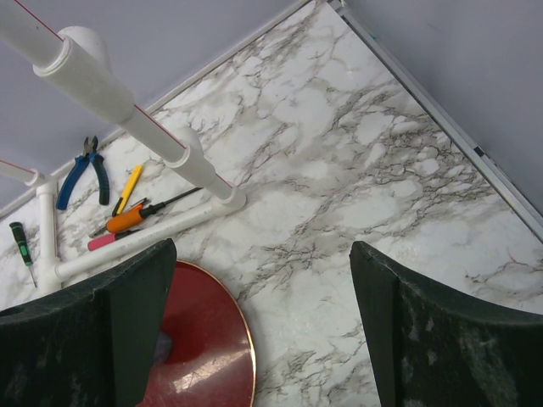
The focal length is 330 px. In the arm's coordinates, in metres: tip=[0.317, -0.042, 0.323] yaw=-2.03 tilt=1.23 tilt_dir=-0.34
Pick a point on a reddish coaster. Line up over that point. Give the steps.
Reddish coaster: at (209, 368)
Spot straight below the gripper: (349, 296)
Offset right in the picture ≈ -0.196 m
Offset up in the picture ≈ -0.089 m
Picture right, in the arm's axes = (cos(yaw), sin(yaw)) = (cos(-2.03), sin(-2.03)) = (-0.443, -0.896)
Picture up, in the arm's axes = (-sin(yaw), cos(yaw)) = (0.896, -0.443)
Move = offset right × picture right + offset up × picture up = -0.196 × (-0.443, -0.896) + (-0.089) × (0.896, -0.443) = (0.007, 0.215) m
Target = tip + move = (0.317, -0.042) + (0.007, 0.215) = (0.324, 0.173) m
Length of the move = √(0.007² + 0.215²) = 0.215 m
Lined up already (within 0.02 m)? 0.215 ≥ 0.02, so no
